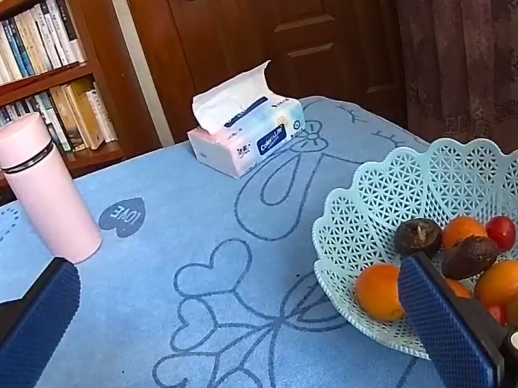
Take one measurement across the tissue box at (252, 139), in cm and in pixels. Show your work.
Actual size: about 6.0 cm
Edge pixels: (242, 114), (260, 160)
Size in pixels = sqrt((260 - 242)^2 + (160 - 114)^2) = 49 px
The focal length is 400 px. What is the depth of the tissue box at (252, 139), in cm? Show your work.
Depth = focal length * actual size / size in pixels = 400 * 6.0 / 49 = 49.0 cm
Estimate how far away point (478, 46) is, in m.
0.72
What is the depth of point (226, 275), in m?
0.33
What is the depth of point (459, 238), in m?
0.25
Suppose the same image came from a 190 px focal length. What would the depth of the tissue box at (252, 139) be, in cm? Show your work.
Depth = focal length * actual size / size in pixels = 190 * 6.0 / 49 = 23.3 cm
